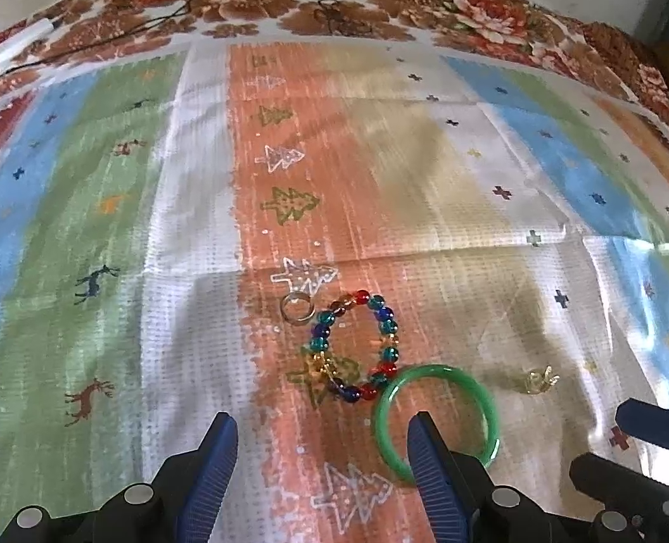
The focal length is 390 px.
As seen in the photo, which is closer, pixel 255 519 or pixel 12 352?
pixel 255 519

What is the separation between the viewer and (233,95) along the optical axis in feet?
1.265

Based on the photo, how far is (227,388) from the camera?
0.199 m

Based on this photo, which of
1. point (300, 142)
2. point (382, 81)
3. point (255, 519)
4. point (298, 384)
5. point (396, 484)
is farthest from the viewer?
point (382, 81)

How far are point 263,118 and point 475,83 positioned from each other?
32.4 centimetres

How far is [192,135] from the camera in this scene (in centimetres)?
33.7

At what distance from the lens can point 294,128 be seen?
1.166 feet

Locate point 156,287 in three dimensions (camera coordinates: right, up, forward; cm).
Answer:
(-11.4, -0.8, 23.2)

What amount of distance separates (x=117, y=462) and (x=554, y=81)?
0.842 m

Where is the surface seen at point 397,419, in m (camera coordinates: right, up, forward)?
(0.035, -0.080, 0.200)

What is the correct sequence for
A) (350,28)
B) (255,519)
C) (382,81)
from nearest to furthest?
(255,519), (382,81), (350,28)

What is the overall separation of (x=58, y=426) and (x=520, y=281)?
324mm

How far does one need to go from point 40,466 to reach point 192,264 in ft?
0.532

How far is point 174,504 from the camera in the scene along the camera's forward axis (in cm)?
6.8

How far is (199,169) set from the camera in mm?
308

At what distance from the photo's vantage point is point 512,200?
0.326m

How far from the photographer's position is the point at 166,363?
203 mm

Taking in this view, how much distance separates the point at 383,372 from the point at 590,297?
195mm

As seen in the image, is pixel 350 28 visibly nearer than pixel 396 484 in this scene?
No

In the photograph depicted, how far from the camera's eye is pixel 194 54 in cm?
45.7

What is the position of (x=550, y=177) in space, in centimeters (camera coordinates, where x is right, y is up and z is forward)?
(23.0, 10.8, 36.4)

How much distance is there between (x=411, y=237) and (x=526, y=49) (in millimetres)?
701
